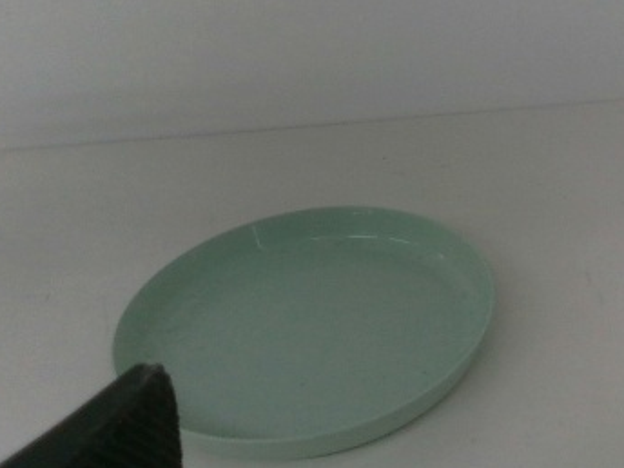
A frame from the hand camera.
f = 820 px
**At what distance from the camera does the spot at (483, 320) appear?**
0.381 m

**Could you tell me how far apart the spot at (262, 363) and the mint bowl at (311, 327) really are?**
0.033 m

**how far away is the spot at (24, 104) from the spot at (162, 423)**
0.598 m

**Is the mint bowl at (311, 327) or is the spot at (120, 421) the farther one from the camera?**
the mint bowl at (311, 327)

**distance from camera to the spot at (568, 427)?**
0.328 m

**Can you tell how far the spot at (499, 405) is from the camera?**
0.344 m

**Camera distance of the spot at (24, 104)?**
0.659 m

